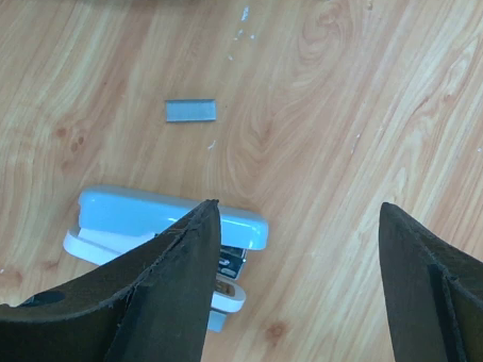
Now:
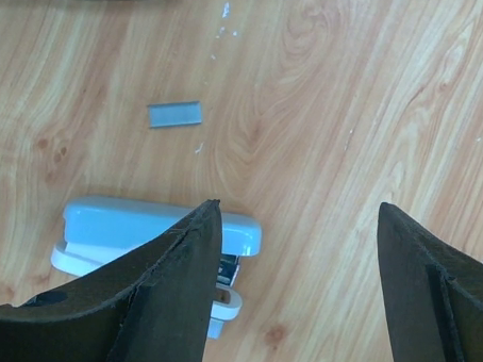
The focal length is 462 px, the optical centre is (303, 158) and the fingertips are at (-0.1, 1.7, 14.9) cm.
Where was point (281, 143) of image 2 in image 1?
[290, 143]
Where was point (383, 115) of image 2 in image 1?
[389, 122]
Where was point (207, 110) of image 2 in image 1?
[221, 108]
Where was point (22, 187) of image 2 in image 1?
[38, 174]
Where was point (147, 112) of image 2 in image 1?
[164, 107]
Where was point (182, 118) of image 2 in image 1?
[197, 115]
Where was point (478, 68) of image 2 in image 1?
[480, 82]
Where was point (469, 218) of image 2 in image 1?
[467, 226]
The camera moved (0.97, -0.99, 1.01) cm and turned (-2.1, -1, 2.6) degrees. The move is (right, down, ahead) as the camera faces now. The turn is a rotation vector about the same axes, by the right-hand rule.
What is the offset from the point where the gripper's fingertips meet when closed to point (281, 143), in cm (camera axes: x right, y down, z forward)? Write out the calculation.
Match in image 1: (290, 143)
Lens distortion: small, but the shift is too small to rely on once the turn is undone
Depth ≈ 27.3 cm
Right of the camera = (x − centre x) × depth / focal length = (281 − 303) × 27.3 / 462 = -1.3 cm
Down from the camera = (y − centre y) × depth / focal length = (143 − 158) × 27.3 / 462 = -0.9 cm
Offset = (right, down, depth) − fingertips = (-1.3, -0.9, 27.3) − (-0.1, 1.7, 14.9) = (-1.2, -2.6, 12.4) cm
Would closing now pinch that exact spot? no
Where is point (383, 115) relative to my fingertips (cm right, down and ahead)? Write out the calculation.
Match in image 1: (389, 122)
Lens distortion: small
Corrected for the turn = (389, 122) rotated by (2.1, 1, -2.6) degrees = (396, 101)
Shift in y = 101 − 115 = -14 px
Pixels from centre = 101 − 158 = -57 px
Depth = (focal length × move down − pixels from centre × move ahead) / shift = (462 × (-0.99) − (-57) × 1.01) / (-14) = (-457.38 − (-57.57)) / (-14) = -399.81 / (-14) = 28.6 cm
Right of the camera = (x − centre x) × depth / focal length = (383 − 303) × 28.6 / 462 = 5.0 cm
Down from the camera = (y − centre y) × depth / focal length = (115 − 158) × 28.6 / 462 = -2.7 cm
Offset = (right, down, depth) − fingertips = (5.0, -2.7, 28.6) − (-0.1, 1.7, 14.9) = (5.1, -4.4, 13.7) cm
Would closing now pinch that exact spot? no
